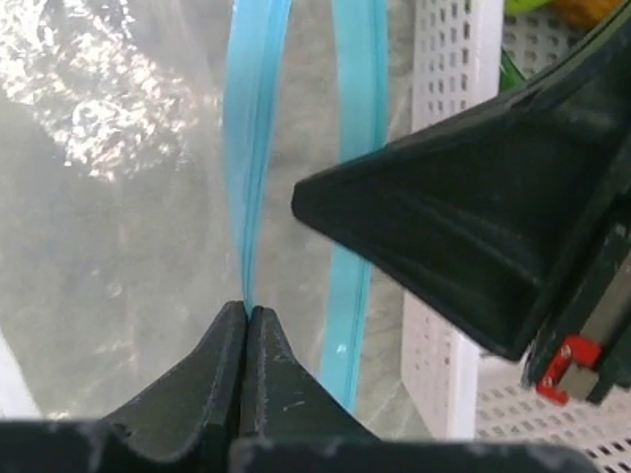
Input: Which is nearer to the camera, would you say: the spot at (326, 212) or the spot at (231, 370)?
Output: The spot at (231, 370).
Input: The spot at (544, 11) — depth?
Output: 0.365 metres.
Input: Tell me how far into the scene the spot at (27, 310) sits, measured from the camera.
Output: 0.281 metres.
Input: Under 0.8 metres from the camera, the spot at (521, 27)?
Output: Yes.
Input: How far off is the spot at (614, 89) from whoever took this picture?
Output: 0.133 metres.
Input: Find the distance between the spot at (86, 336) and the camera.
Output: 0.294 metres.
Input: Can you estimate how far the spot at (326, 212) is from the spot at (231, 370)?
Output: 0.091 metres.
